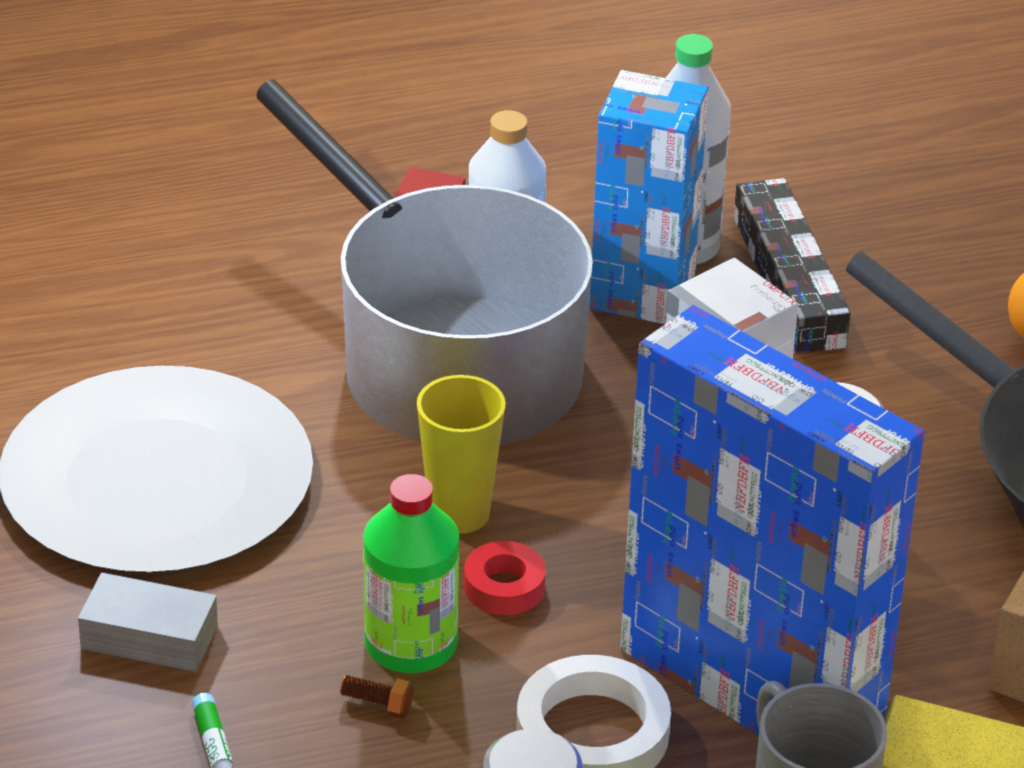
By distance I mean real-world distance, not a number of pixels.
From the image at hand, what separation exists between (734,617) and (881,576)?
0.13 metres

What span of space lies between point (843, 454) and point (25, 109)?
3.513 feet

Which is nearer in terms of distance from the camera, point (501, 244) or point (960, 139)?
point (501, 244)

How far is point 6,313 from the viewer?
8.792 ft

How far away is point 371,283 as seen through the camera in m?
2.65

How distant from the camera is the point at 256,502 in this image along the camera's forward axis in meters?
2.49

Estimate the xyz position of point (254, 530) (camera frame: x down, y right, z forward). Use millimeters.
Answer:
(112, -197, 2459)

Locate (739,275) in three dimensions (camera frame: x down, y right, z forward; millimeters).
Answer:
(-82, 172, 2439)

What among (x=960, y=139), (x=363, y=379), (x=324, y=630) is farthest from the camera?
(x=960, y=139)

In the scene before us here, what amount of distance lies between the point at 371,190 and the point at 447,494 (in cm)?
30.4

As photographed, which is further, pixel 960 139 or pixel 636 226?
pixel 960 139

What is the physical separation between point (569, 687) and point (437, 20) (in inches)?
35.48

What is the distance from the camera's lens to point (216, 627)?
2395 millimetres

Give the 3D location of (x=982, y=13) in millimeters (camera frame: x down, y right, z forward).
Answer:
(-353, 448, 3066)

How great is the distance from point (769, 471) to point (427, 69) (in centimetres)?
90.8

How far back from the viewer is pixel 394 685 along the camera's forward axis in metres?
2.32

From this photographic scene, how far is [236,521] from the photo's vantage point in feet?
8.12

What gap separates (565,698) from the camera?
2346 millimetres

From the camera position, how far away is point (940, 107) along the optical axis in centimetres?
294.3

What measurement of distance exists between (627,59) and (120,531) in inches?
30.76

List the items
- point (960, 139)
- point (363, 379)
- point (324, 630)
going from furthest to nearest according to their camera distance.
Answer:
point (960, 139) → point (363, 379) → point (324, 630)

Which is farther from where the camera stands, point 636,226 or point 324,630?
point 636,226

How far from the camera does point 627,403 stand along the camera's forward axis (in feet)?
8.56
